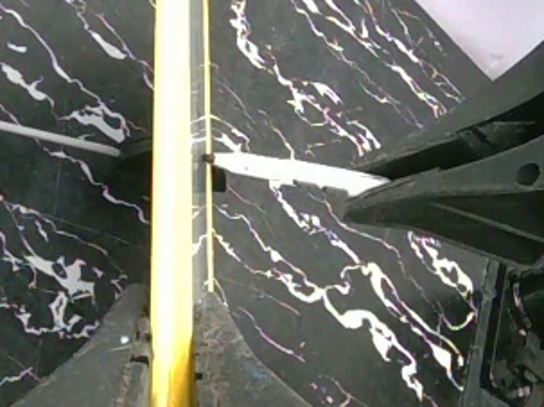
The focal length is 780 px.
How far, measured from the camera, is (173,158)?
0.13 metres

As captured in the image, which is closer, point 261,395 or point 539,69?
point 261,395

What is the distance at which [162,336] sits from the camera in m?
0.11

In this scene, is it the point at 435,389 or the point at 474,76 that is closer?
the point at 435,389

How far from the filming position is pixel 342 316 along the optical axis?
1.671 ft

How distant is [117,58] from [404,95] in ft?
0.96

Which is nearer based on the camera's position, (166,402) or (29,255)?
(166,402)

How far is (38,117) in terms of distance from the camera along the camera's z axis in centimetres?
41.6

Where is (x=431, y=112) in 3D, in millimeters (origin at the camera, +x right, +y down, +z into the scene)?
(136, -79, 697)

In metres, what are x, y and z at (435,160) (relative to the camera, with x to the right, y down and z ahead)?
(0.062, -0.017, 0.312)

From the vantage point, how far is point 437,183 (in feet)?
0.97

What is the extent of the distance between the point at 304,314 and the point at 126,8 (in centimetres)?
22.8

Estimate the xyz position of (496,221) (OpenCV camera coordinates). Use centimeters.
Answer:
(8.4, 0.7, 30.5)

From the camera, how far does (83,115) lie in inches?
17.25

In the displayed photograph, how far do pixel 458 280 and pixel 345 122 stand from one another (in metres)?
0.15

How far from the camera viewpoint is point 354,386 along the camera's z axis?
0.49m

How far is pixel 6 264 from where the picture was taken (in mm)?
366

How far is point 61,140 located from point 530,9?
53.5 cm

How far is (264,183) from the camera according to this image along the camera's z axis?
20.25 inches

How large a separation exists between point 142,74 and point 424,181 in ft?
0.80

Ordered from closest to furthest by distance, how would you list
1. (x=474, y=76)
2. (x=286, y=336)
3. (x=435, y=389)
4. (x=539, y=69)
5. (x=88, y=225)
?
(x=539, y=69) < (x=88, y=225) < (x=286, y=336) < (x=435, y=389) < (x=474, y=76)

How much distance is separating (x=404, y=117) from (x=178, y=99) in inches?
21.64

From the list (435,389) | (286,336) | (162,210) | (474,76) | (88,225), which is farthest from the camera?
(474,76)
